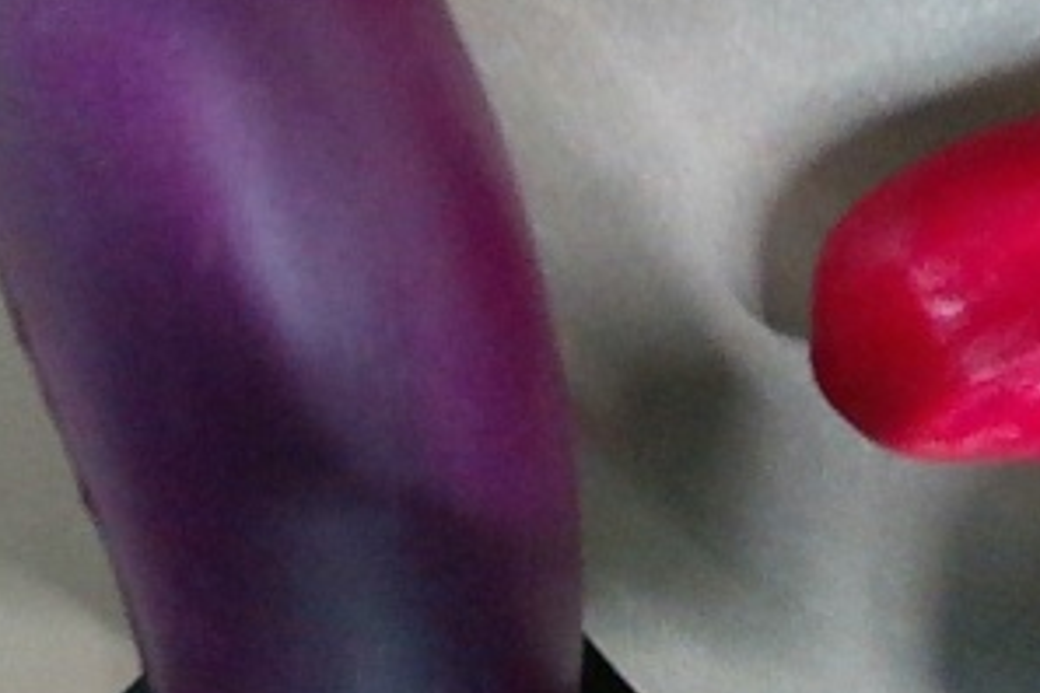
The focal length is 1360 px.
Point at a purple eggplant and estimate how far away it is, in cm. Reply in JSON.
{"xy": [246, 208], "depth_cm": 8.4}
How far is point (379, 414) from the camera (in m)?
0.09
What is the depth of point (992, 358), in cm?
11.2
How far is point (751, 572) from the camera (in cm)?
15.2
